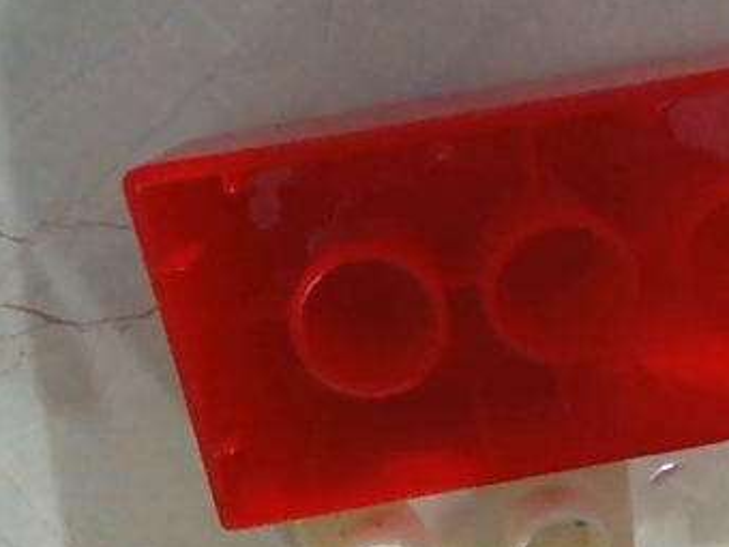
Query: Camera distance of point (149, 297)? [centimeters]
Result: Around 9 centimeters.
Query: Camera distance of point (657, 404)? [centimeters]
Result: Around 7 centimeters.
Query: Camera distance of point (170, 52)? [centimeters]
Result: Around 9 centimeters.
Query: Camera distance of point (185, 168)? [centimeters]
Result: Around 7 centimeters.
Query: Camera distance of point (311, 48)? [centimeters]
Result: Around 8 centimeters.
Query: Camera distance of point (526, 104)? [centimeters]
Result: Around 6 centimeters.
